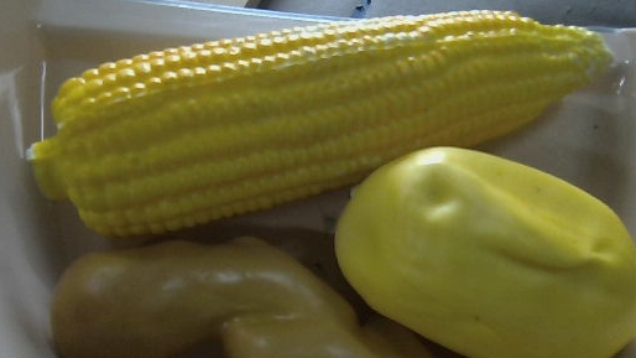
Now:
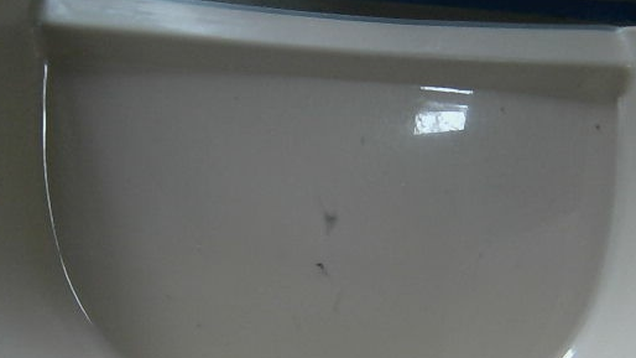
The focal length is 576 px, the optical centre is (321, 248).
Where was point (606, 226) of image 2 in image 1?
out of view
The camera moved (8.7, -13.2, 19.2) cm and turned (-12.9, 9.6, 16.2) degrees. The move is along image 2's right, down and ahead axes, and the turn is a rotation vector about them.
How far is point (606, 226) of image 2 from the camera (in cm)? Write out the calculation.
Match in image 1: out of view, so can't triangulate
Depth ≈ 21.9 cm
